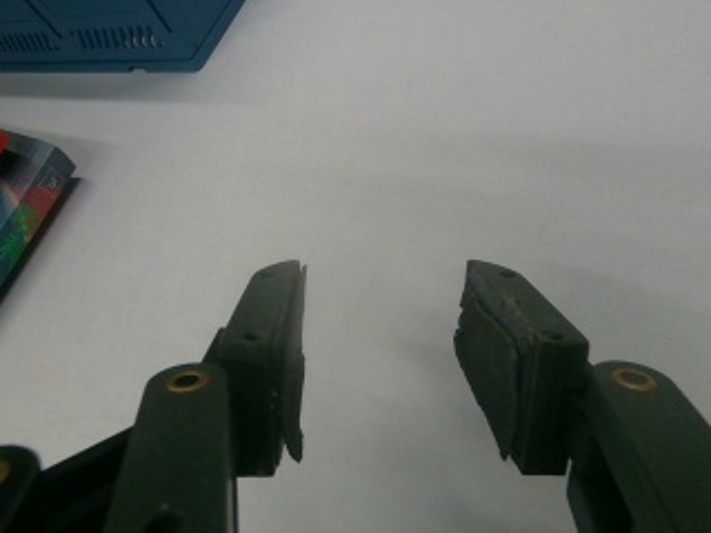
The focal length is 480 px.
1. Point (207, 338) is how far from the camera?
15.9 centimetres
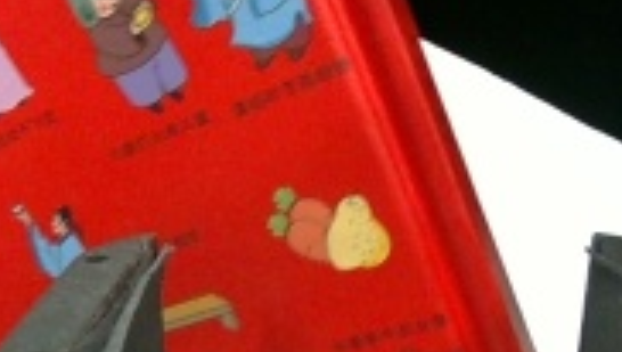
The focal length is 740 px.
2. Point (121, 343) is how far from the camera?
8.7 centimetres
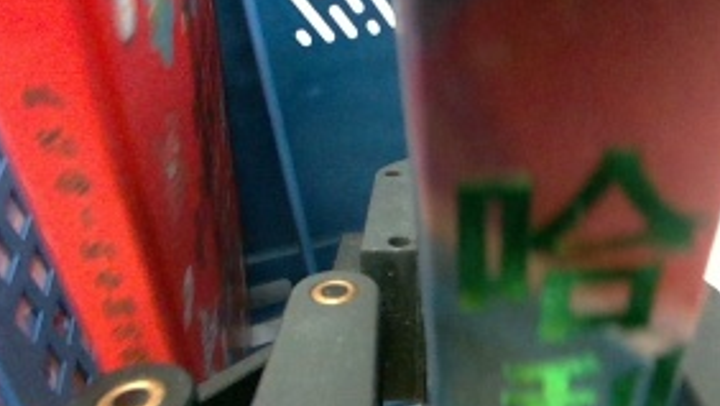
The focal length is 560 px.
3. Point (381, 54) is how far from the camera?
26.2 centimetres
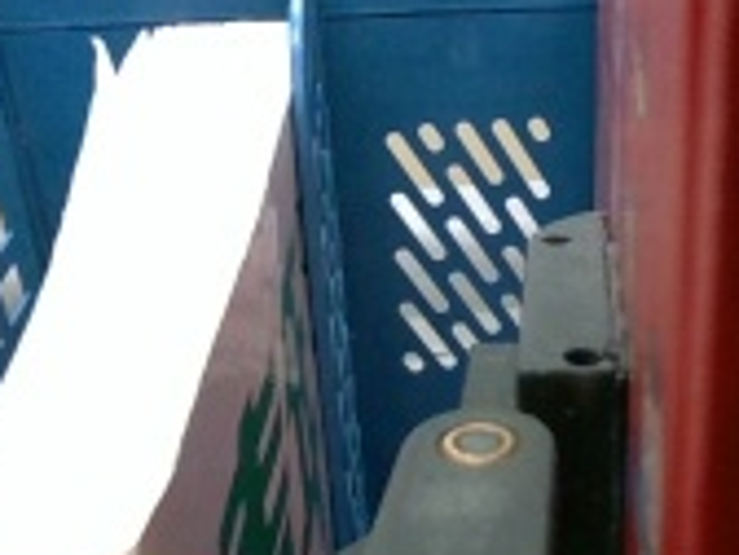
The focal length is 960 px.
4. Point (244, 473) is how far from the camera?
12.5 centimetres
